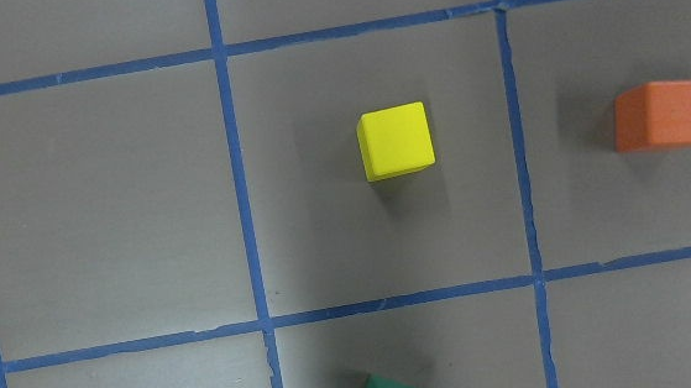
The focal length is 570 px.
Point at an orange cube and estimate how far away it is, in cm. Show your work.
Location: (654, 111)
Edges: (653, 82), (653, 150)
Size in the image = 150 - 82 = 68 px
Real size ~ 5.3 cm
Depth = focal length * real size / size in the image = 570 * 5.3 / 68 = 44.4 cm
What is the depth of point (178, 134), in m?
0.494
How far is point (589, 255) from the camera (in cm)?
49.9
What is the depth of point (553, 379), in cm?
50.4
